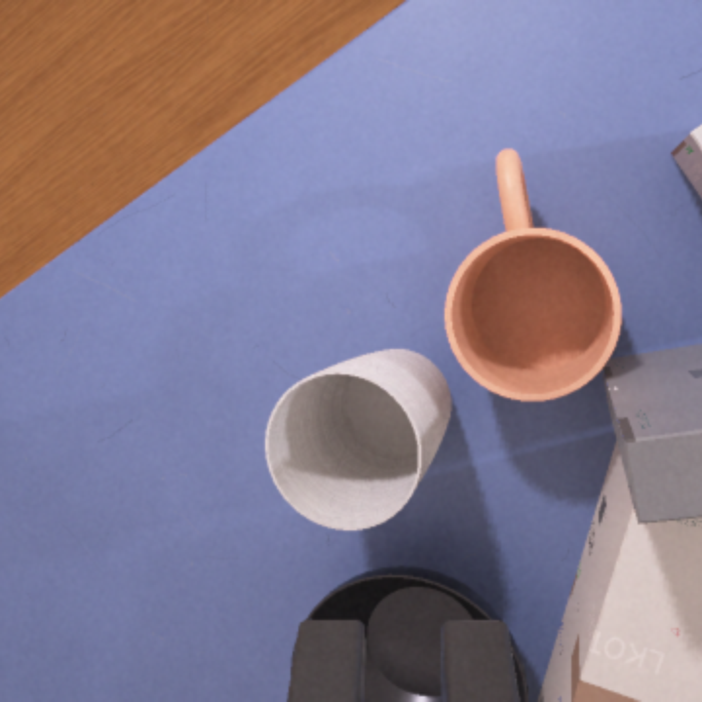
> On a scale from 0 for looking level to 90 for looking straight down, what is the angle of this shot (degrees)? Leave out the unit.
71
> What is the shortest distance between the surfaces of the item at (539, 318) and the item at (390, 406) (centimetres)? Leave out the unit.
2.1
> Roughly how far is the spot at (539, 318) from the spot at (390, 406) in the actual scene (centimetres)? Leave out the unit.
8.9
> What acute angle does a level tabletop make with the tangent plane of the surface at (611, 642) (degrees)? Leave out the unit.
0
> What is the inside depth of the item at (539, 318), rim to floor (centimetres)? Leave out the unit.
6.4
